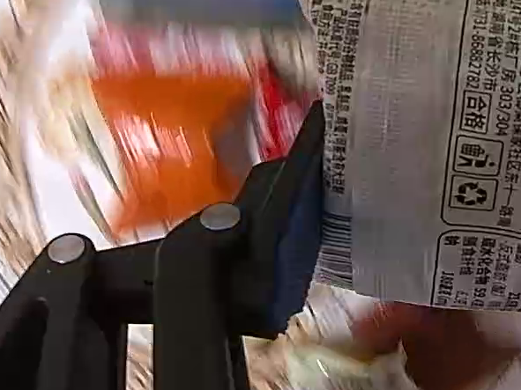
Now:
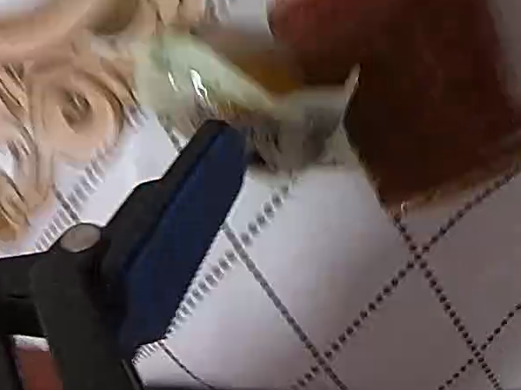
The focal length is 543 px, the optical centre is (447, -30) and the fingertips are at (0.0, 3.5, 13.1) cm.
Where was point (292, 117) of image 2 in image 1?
[376, 373]
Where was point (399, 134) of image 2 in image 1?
[435, 369]
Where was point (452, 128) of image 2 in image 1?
[463, 359]
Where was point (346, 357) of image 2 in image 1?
out of view
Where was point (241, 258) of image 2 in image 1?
out of view
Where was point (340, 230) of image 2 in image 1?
out of view
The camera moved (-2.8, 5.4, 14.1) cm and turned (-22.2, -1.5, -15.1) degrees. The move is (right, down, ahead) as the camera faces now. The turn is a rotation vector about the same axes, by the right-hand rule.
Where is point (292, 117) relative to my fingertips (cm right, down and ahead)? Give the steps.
Match in image 1: (376, 373)
Lens distortion: too large to triangulate
Estimated depth ≈ 13.2 cm
Right of the camera ≈ -4.0 cm
Down from the camera ≈ 3.8 cm
From the fingertips = (right, down, depth) − fingertips = (-4.0, 3.8, 13.2) − (0.0, 3.5, 13.1) = (-4.0, 0.3, 0.1) cm
Between the fingers? maybe
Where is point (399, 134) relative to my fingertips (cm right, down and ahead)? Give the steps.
Match in image 1: (435, 369)
Lens distortion: too large to triangulate
Estimated depth ≈ 15.1 cm
Right of the camera ≈ -1.4 cm
Down from the camera ≈ 4.7 cm
From the fingertips = (right, down, depth) − fingertips = (-1.4, 4.7, 15.1) − (0.0, 3.5, 13.1) = (-1.4, 1.2, 2.0) cm
Between the fingers? no
